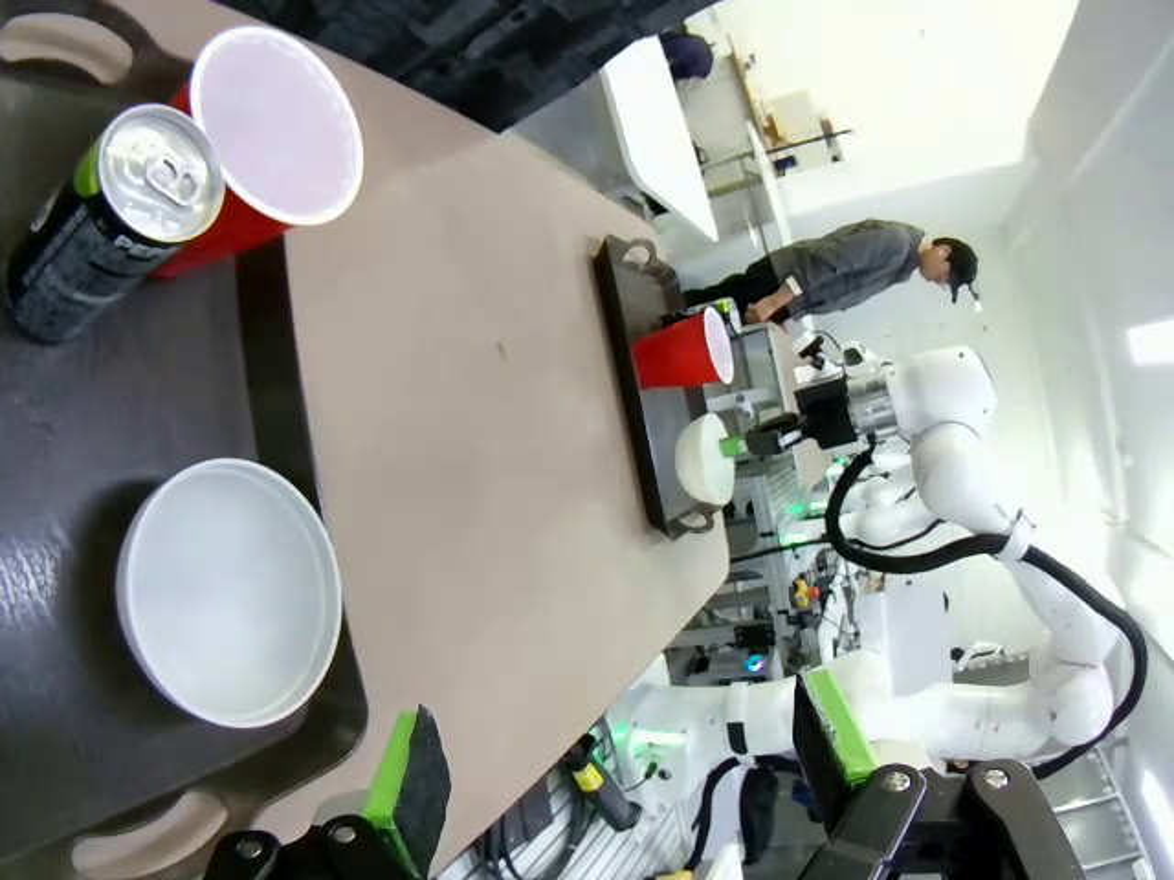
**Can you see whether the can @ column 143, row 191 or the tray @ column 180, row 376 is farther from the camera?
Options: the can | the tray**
the tray

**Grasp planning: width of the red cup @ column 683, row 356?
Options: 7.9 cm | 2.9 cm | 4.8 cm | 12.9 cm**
7.9 cm

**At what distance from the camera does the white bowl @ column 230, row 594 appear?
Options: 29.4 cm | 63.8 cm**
29.4 cm

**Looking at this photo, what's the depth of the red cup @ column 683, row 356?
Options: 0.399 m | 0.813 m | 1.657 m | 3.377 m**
0.813 m

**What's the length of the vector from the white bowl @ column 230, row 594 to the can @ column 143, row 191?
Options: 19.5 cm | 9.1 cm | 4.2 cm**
19.5 cm

